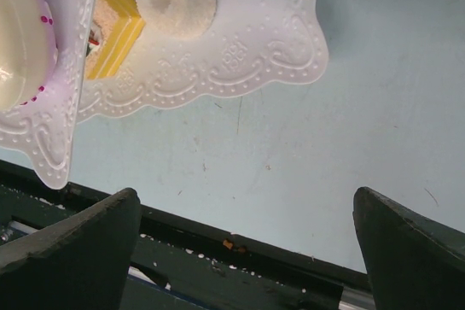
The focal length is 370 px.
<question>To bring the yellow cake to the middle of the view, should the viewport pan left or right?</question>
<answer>left</answer>
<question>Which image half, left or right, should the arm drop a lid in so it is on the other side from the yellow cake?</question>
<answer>right</answer>
